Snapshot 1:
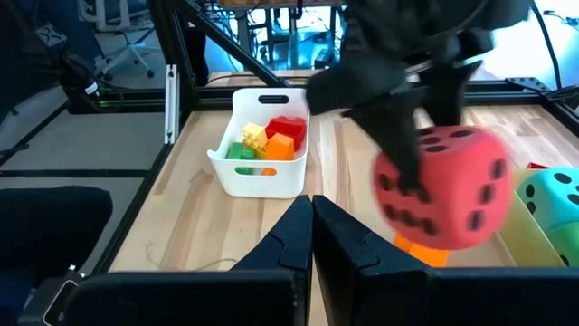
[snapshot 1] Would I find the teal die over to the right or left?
Right.

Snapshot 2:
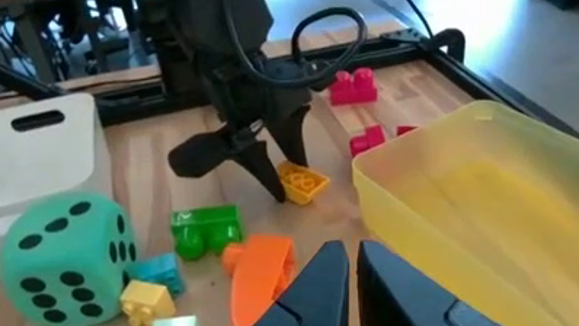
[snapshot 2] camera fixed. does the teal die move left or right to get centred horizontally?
Right.

